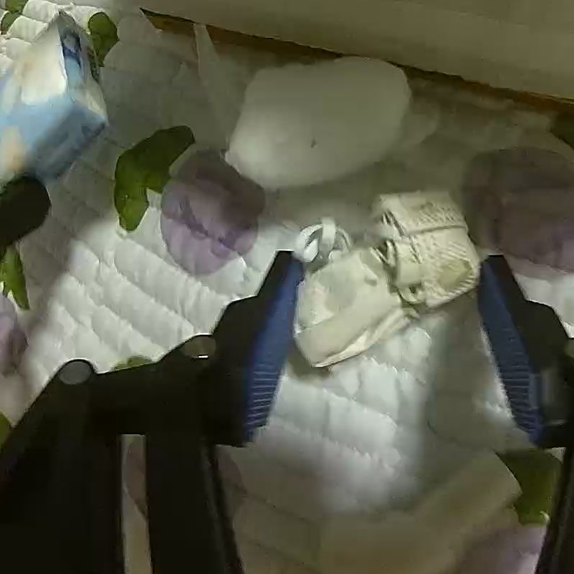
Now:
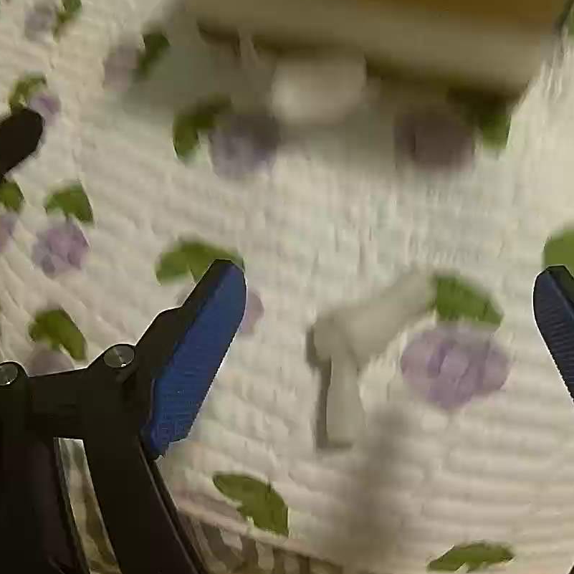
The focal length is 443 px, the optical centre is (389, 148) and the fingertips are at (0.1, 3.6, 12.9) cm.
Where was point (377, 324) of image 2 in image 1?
[412, 550]
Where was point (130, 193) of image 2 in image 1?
[64, 274]
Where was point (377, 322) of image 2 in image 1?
[413, 546]
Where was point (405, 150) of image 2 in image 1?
[480, 223]
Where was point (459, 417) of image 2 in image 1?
out of view
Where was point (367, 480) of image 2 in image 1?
out of view
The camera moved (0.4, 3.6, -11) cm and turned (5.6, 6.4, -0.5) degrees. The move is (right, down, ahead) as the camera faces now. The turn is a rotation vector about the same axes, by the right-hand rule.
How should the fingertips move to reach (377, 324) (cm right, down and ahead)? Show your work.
In image 1: (412, 550)
Lens distortion: too large to triangulate
Depth ≈ 17.6 cm
Right of the camera ≈ -0.5 cm
Down from the camera ≈ 7.4 cm
Offset = (right, down, depth) − fingertips = (-0.5, 7.4, 17.6) − (0.1, 3.6, 12.9) = (-0.6, 3.8, 4.7) cm
Would closing now pinch that exact spot? no
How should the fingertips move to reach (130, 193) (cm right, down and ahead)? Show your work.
In image 1: (64, 274)
Lens distortion: too large to triangulate
Depth ≈ 23.1 cm
Right of the camera ≈ -15.5 cm
Down from the camera ≈ 2.7 cm
Offset = (right, down, depth) − fingertips = (-15.5, 2.7, 23.1) − (0.1, 3.6, 12.9) = (-15.6, -0.9, 10.2) cm
Would closing now pinch that exact spot? no
